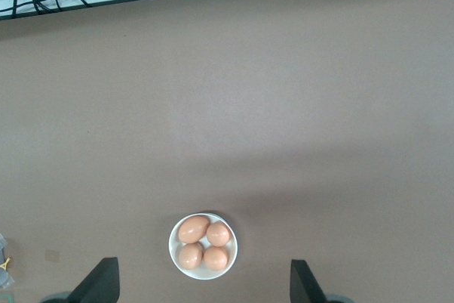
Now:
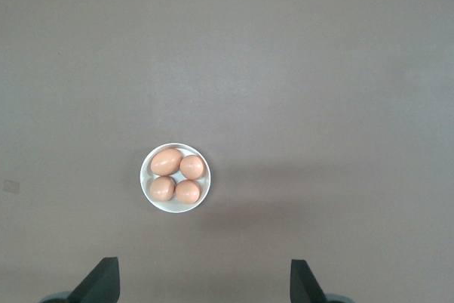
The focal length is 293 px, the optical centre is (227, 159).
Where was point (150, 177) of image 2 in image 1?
[178, 244]
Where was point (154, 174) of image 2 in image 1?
[182, 242]
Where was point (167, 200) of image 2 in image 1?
[196, 267]
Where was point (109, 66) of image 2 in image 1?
[135, 141]
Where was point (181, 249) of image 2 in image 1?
out of view
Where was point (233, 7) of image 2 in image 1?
[248, 76]
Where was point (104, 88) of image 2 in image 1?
[131, 161]
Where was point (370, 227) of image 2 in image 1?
[406, 285]
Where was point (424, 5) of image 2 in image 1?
[445, 57]
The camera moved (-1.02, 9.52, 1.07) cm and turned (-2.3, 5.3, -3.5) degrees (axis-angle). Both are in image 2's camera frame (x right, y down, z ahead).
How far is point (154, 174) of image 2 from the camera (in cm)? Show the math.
In image 1: (182, 242)
Lens distortion: small
Without the rotation = (182, 242) rotated by (2.3, -5.3, 3.5) degrees = (150, 227)
Shift in y = 227 − 174 = 53 px
Pixels from centre = 227 − 159 = 68 px
Depth = (focal length × move down − pixels from centre × move ahead) ÷ shift = (293 × 9.52 − 68 × 1.07) ÷ 53 = (2789.36 − 72.76) ÷ 53 = 2716.6 ÷ 53 = 51.3 cm
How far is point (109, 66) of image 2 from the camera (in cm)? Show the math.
In image 1: (135, 141)
Lens distortion: small
Without the rotation = (135, 141) rotated by (2.3, -5.3, 3.5) degrees = (106, 122)
Shift in y = 122 − 66 = 56 px
Pixels from centre = 122 − 159 = -37 px
Depth = (focal length × move down − pixels from centre × move ahead) ÷ shift = (293 × 9.52 − (-37) × 1.07) ÷ 56 = (2789.36 − (-39.59)) ÷ 56 = 2828.95 ÷ 56 = 50.5 cm
